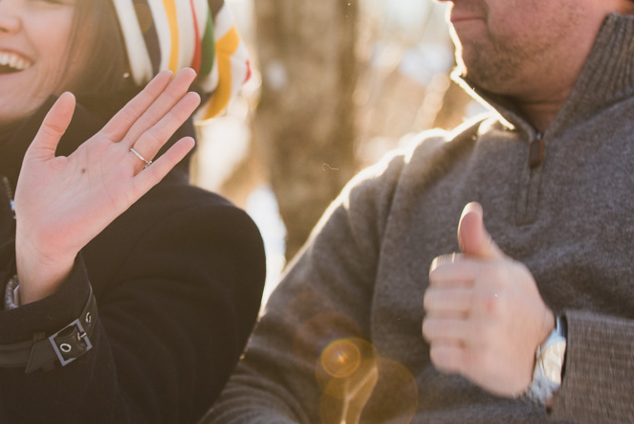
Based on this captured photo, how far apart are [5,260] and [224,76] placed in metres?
0.84

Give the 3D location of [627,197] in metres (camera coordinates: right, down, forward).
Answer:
(0.52, -0.03, 1.70)

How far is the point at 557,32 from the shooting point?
1840 millimetres

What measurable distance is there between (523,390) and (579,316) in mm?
122

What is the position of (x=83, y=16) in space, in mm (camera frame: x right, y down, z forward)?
(-436, -364, 1746)

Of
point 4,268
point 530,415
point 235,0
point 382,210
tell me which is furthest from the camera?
point 235,0

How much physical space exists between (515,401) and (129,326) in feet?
2.26

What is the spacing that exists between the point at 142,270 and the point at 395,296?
546mm

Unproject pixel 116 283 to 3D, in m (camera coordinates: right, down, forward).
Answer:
(-0.33, 0.12, 1.58)

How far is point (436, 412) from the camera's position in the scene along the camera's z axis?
1.81m

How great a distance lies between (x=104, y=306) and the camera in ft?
4.98

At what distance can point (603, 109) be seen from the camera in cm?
183

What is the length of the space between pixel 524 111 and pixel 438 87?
4485 millimetres

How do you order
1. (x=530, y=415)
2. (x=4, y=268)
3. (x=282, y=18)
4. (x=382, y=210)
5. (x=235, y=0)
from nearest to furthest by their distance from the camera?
(x=4, y=268)
(x=530, y=415)
(x=382, y=210)
(x=282, y=18)
(x=235, y=0)

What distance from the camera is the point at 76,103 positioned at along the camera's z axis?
66.1 inches

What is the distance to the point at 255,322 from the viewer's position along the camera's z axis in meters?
1.75

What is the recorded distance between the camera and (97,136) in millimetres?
1297

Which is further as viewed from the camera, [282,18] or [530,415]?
[282,18]

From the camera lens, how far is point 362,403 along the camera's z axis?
6.92 feet

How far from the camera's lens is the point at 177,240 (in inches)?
63.3

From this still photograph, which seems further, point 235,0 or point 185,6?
point 235,0

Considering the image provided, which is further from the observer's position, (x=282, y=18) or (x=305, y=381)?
(x=282, y=18)

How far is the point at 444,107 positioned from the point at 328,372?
2721 mm
